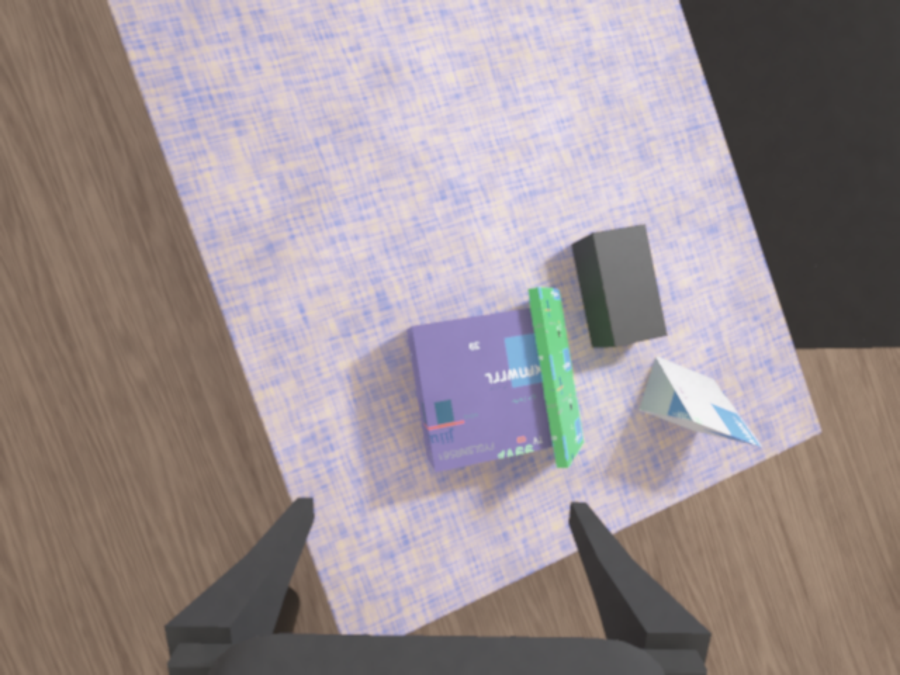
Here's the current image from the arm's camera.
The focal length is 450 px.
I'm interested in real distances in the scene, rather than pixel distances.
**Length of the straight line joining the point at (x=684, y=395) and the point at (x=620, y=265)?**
about 0.135 m

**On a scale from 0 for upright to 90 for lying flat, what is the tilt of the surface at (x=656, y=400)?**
about 0 deg

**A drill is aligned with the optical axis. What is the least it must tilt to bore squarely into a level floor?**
about 11 deg

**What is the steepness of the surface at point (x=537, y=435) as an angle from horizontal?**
about 0 deg

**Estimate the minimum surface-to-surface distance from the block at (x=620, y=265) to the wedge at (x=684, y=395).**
about 0.026 m

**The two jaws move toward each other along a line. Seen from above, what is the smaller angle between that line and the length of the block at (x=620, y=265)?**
about 77 deg

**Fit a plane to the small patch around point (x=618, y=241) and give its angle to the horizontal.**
about 0 deg

